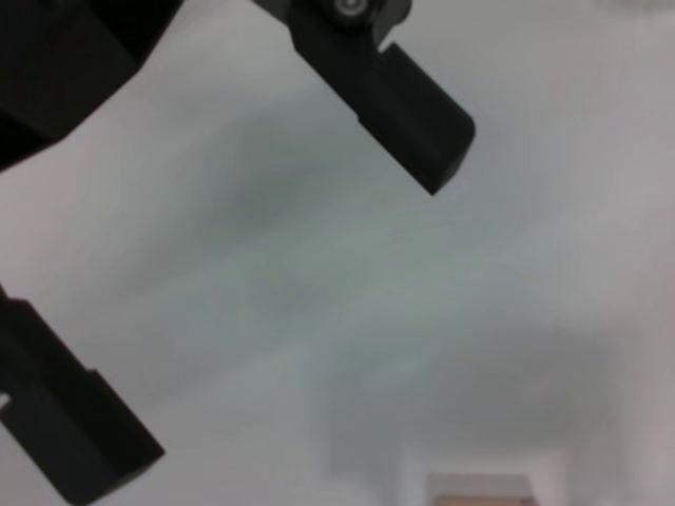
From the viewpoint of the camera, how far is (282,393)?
218 mm

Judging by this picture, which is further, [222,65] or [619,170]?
[222,65]

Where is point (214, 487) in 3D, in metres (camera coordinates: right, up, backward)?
(-0.044, -0.079, -0.216)

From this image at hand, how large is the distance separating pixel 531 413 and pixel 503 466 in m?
0.019

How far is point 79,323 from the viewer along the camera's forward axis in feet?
0.762

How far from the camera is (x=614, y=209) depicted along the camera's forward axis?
212 mm

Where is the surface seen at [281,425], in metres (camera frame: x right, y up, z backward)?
(-0.021, -0.058, -0.216)

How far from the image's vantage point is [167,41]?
0.245 metres

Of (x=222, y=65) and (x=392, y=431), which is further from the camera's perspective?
(x=222, y=65)

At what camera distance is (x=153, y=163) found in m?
0.238

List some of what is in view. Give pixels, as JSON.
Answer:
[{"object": "eraser", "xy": [480, 491]}]

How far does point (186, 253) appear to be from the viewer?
0.231 m

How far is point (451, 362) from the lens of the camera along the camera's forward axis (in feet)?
0.695

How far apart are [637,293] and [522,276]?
0.036m

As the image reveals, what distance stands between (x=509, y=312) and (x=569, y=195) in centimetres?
4.4

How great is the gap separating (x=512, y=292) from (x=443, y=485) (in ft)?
0.217

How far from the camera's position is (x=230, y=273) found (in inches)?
8.95
